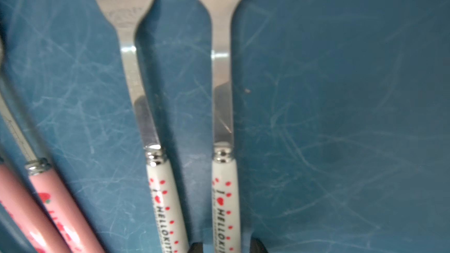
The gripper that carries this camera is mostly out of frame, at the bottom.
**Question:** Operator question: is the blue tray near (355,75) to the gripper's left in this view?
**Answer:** no

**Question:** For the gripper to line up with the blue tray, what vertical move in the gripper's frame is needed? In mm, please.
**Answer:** 83mm up

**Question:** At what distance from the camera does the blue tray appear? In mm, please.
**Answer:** about 58mm

